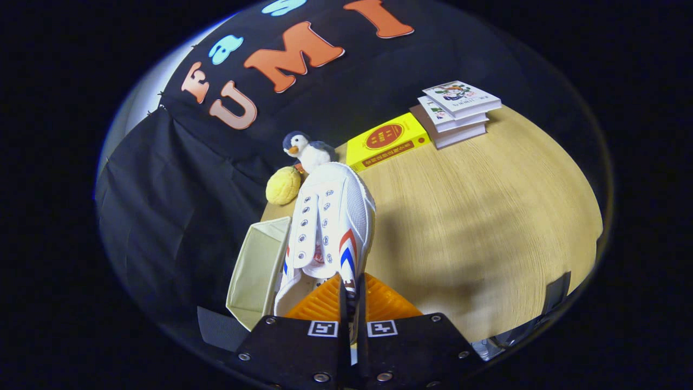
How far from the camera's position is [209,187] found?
3.078ft

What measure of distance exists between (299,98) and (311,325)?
0.883 meters

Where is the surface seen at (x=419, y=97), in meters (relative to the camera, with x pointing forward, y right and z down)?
(0.582, 0.280, -0.504)

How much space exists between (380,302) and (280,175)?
2.218 feet

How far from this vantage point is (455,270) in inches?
9.34

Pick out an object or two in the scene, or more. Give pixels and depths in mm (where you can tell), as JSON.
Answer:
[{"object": "white shoe", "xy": [330, 216]}, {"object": "wooden table", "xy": [476, 216], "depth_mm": 268}, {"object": "open beige storage box", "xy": [254, 271], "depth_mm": 367}]

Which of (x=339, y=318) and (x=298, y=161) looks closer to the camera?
(x=339, y=318)

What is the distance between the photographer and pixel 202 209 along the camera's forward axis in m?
0.866

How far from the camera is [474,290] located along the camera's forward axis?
0.196m

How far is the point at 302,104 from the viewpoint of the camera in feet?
2.264

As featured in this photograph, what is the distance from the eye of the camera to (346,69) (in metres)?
0.516

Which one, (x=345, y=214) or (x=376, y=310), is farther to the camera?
(x=345, y=214)

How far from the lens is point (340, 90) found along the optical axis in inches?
24.21

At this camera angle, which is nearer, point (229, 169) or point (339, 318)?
point (339, 318)

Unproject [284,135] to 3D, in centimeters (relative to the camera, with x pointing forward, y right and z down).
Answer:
(87.4, -37.8, -42.8)

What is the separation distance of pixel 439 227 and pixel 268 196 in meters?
0.643

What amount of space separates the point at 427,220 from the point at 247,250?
0.420 m

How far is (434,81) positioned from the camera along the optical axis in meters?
0.495
